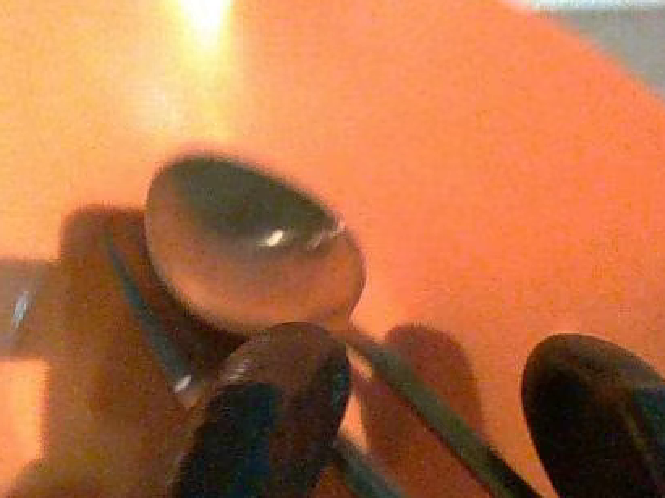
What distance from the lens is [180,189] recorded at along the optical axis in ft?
0.473

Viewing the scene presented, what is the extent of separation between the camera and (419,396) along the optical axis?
125 mm

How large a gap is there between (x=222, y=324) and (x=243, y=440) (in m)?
0.068

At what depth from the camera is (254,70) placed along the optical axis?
0.159 meters

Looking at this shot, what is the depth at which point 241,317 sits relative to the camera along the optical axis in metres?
0.132

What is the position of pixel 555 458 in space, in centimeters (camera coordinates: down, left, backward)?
(3.0, -3.2, -8.9)

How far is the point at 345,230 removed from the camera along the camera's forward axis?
0.490 feet

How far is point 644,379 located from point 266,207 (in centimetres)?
9.3

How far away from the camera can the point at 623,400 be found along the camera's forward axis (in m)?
0.071

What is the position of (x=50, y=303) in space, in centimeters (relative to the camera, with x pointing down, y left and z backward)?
(1.0, 5.3, -12.6)

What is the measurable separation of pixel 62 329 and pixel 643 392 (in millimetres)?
101

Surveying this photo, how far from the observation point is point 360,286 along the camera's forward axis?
14.5 cm

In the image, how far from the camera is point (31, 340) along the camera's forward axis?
121 millimetres

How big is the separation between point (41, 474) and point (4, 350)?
0.023 meters

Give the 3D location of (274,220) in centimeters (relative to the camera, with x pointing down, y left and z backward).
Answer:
(-0.6, 1.3, -14.7)

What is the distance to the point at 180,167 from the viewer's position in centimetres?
14.6

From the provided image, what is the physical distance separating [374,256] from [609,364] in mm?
72
